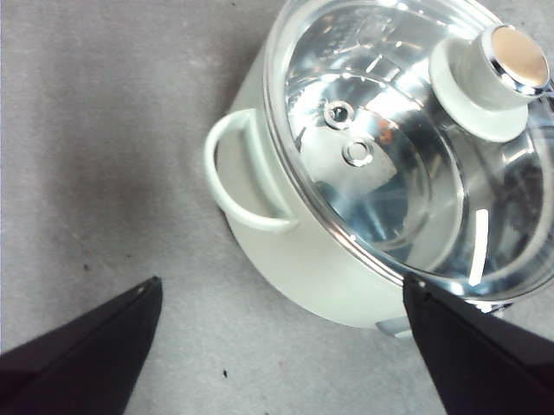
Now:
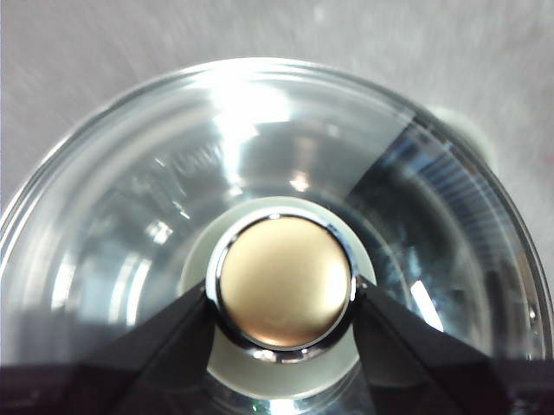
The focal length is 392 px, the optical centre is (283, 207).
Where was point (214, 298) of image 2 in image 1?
moved
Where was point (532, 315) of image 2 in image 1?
out of view
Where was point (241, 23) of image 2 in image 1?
out of view
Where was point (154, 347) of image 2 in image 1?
on the gripper
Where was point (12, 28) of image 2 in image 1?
out of view
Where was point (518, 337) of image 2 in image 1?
out of view
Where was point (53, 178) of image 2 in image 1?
out of view
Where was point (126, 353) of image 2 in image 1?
on the gripper
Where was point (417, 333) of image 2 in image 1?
on the gripper
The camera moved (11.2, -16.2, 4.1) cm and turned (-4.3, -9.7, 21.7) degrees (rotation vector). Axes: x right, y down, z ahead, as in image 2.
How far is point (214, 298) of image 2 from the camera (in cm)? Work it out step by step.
In image 1: it moved, so can't triangulate
Depth: about 10.8 cm
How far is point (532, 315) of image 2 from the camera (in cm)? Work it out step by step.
In image 1: out of view, so can't triangulate
Depth: about 16.4 cm
